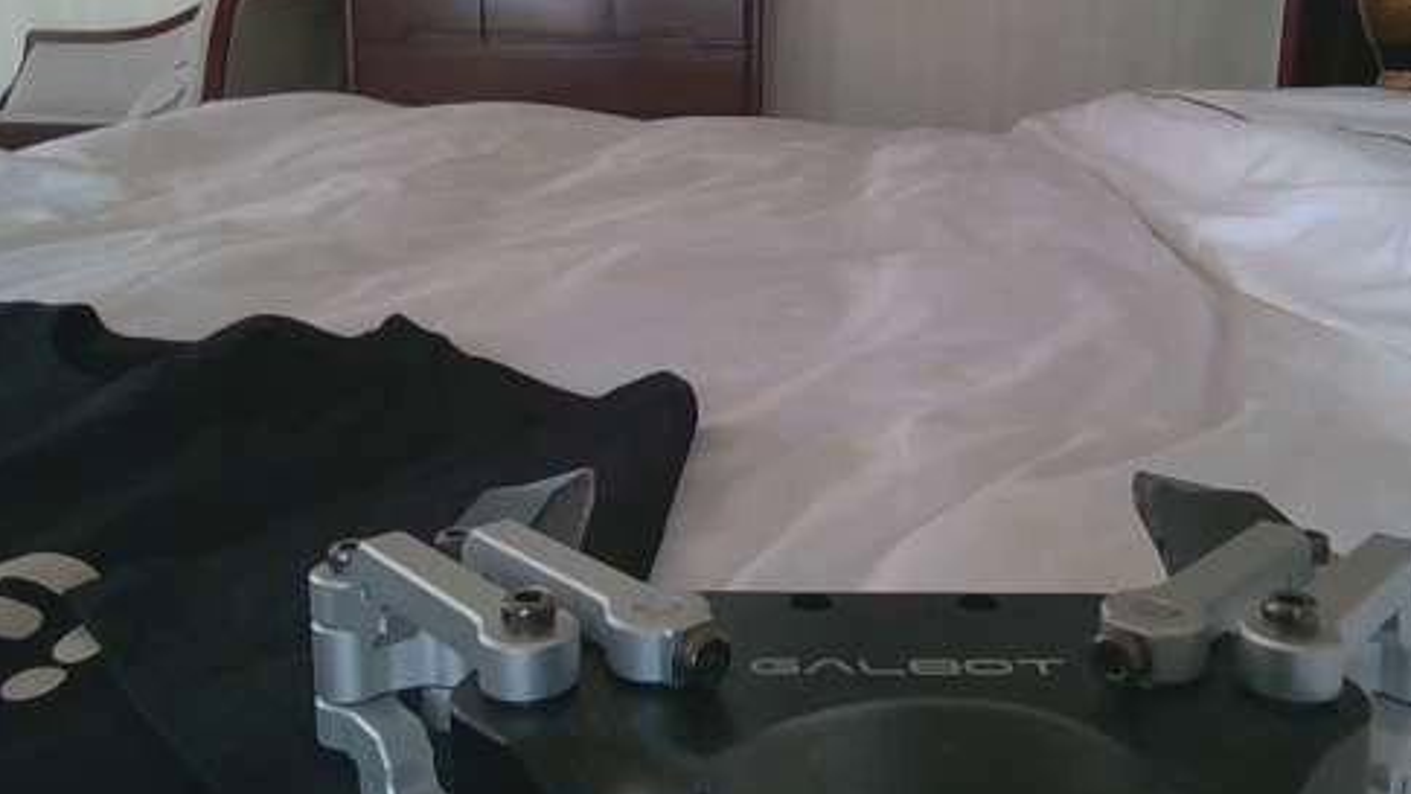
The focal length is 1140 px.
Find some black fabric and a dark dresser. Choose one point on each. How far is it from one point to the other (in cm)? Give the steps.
Black fabric: at (164, 789), depth ~ 25.5 cm
Dark dresser: at (641, 36), depth ~ 303.2 cm
Offset across the image ~ 72.6 cm
Depth offset = 303.2 - 25.5 = 277.7 cm
Total distance = sqrt(offset across the image**2 + depth offset**2) = sqrt(72.6**2 + 277.7**2) = 287.0 cm
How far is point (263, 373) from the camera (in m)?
0.460
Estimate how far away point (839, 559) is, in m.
0.357
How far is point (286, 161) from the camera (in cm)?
112.5
